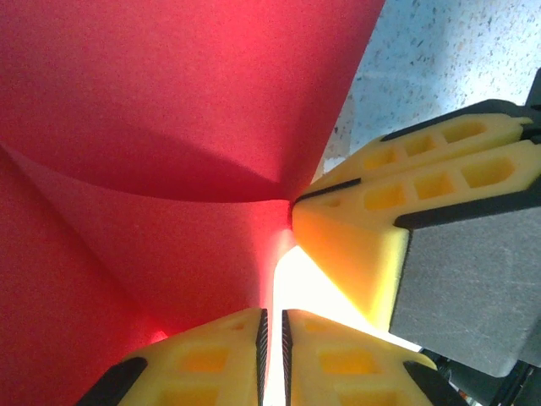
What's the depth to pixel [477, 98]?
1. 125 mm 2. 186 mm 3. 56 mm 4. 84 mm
2
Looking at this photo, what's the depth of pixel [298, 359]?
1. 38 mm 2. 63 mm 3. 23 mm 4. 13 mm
2
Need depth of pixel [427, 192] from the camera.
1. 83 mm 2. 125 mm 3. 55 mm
1
